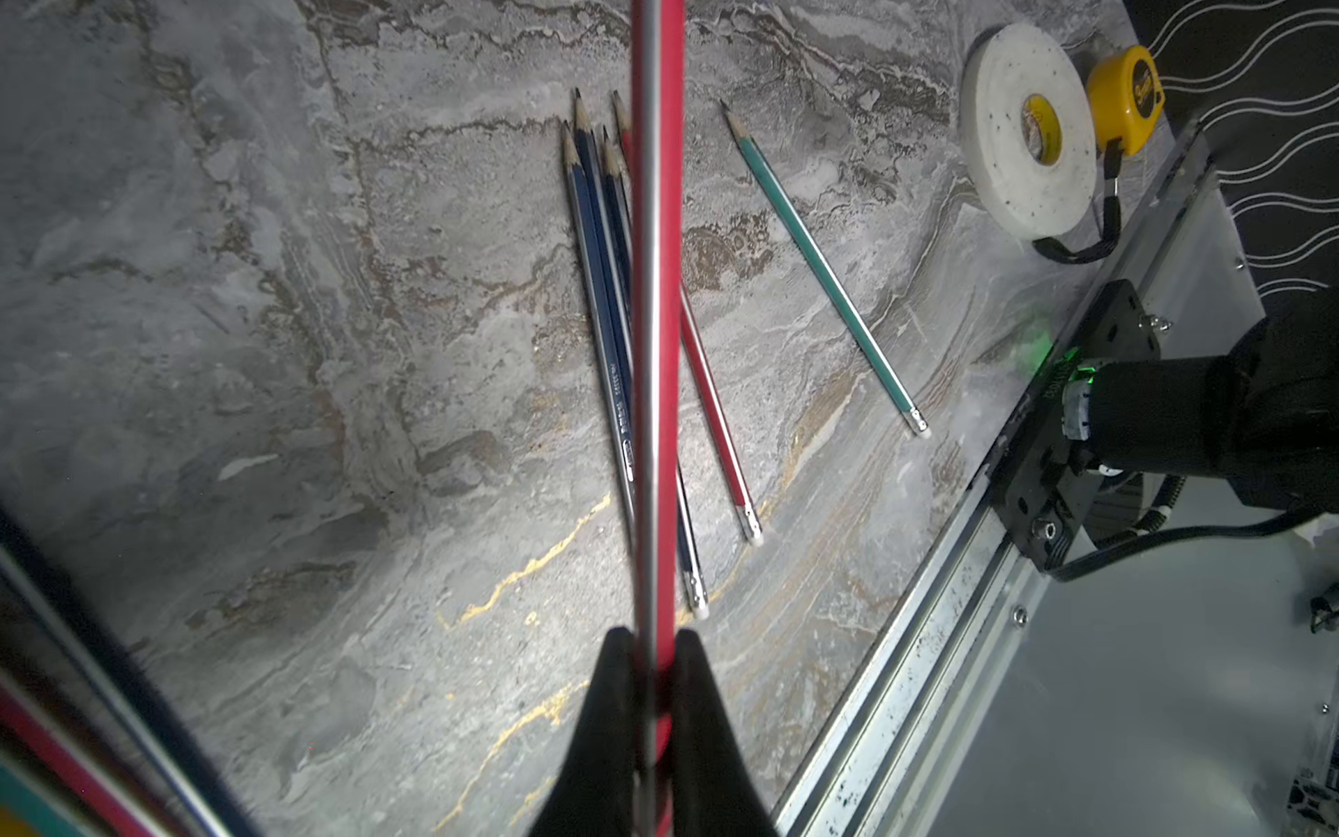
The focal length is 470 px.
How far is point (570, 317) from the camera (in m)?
0.18
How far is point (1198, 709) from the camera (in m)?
0.36
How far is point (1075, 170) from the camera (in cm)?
29.9
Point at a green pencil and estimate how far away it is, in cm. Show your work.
Pixel: (746, 144)
Edges: (722, 106), (924, 436)
Size in pixels = √((924 − 722)² + (436 − 106)²) = 387 px
Physical size ≈ 18.1 cm
Distance = focal length × physical size ÷ size in pixels = 470 × 18.1 ÷ 387 = 22.0 cm
